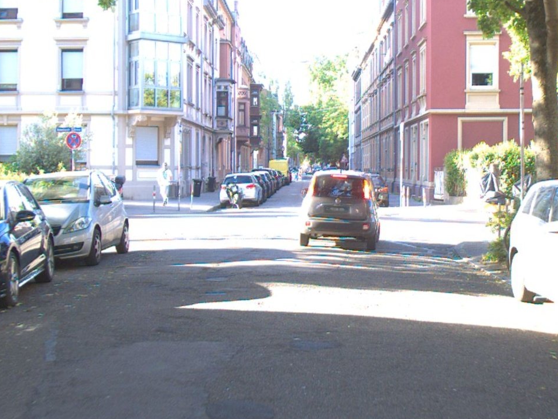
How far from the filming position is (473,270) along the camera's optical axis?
53.1 feet

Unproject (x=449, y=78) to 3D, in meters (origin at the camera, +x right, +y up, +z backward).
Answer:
(7.64, 5.62, -41.86)

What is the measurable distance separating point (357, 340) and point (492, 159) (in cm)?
3020

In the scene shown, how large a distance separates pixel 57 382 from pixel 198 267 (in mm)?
8331

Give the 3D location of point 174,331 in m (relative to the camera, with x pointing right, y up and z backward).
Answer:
(-0.99, -1.10, -9.16)

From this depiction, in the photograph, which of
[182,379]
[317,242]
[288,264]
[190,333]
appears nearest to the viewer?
[182,379]

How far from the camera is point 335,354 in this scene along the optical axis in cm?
792

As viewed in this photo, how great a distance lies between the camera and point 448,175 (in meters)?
40.6

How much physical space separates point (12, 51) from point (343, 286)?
36.5m

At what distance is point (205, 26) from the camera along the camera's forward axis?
2367 inches

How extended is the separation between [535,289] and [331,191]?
756 centimetres

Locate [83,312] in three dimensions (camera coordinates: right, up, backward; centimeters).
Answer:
(-210, -105, -1052)

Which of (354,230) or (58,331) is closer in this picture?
(58,331)

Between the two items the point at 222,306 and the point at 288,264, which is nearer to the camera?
the point at 222,306

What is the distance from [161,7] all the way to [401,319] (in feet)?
121

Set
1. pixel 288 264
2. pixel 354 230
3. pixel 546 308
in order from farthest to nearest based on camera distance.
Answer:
pixel 354 230
pixel 288 264
pixel 546 308

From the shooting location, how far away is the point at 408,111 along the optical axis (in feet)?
169

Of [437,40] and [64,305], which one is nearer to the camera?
[64,305]

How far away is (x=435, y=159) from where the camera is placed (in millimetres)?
42141

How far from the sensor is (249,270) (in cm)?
1478

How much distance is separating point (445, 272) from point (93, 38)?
108 ft

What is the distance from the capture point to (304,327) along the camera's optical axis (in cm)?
931

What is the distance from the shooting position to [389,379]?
6.85 m
